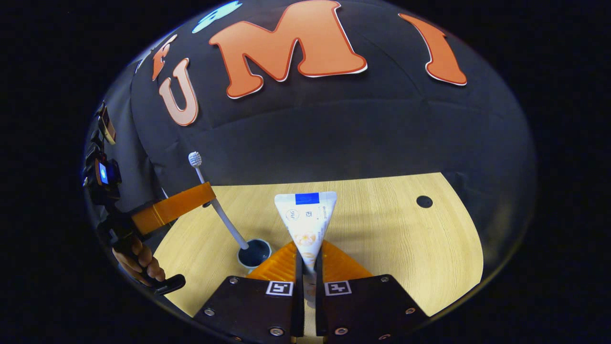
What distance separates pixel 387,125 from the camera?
Roughly 324 mm.
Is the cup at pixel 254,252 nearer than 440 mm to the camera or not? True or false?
True.
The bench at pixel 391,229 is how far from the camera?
Roughly 313 mm.
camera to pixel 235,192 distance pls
Roughly 600 mm.
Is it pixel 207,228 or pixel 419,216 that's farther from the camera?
Pixel 207,228.
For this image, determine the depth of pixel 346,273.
Roughly 81 mm.
